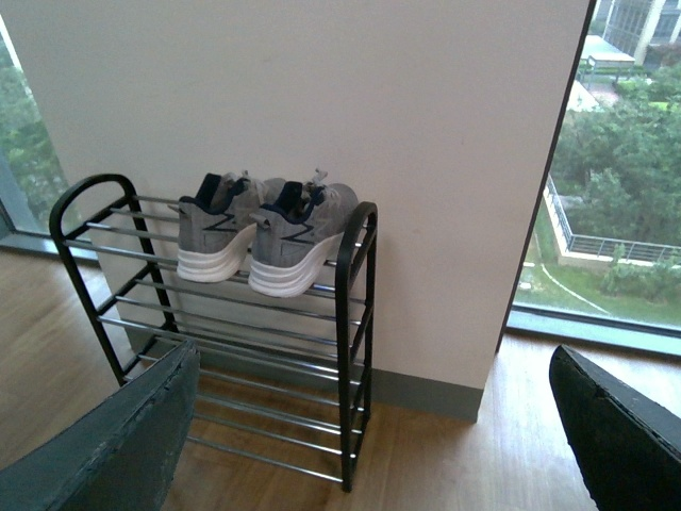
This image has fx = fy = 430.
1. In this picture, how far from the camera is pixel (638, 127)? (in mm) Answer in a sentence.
The camera sees pixel (638, 127) at a depth of 863 millimetres.
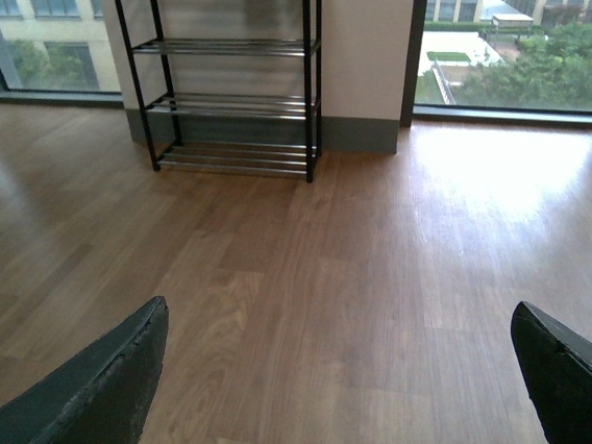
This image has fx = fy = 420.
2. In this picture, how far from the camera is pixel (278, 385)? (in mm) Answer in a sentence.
The camera sees pixel (278, 385) at a depth of 665 millimetres.
